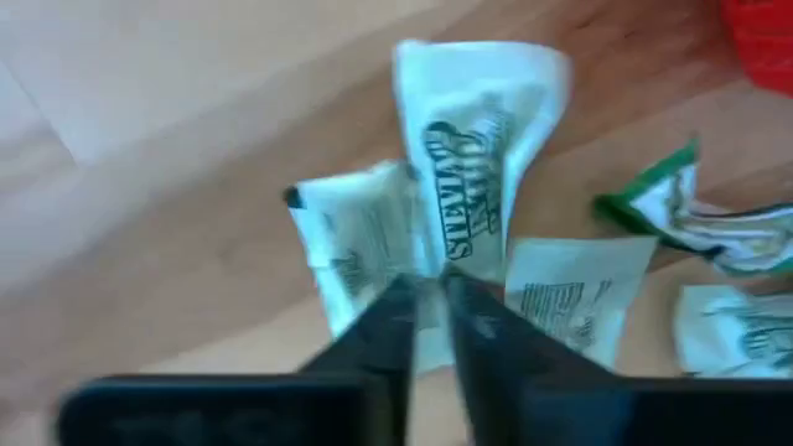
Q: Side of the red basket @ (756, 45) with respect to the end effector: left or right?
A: The red basket @ (756, 45)? right.
